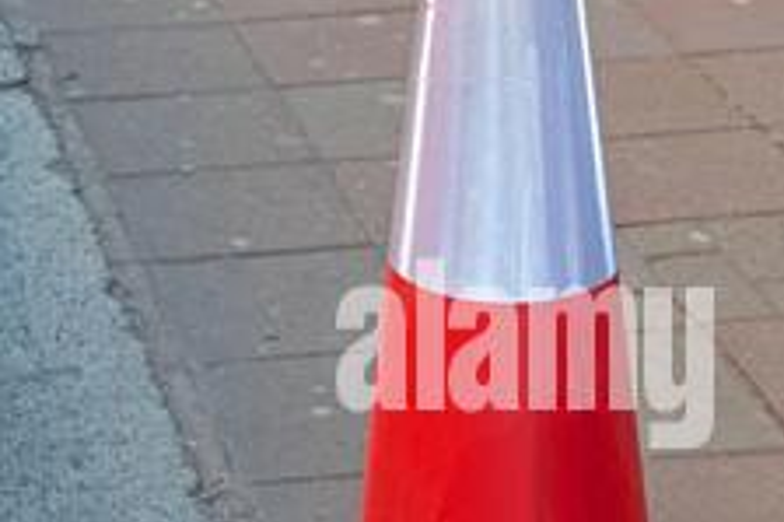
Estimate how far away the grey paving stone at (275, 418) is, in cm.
482.4
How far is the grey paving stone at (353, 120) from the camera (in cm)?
622.9
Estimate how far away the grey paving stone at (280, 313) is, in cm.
529.7
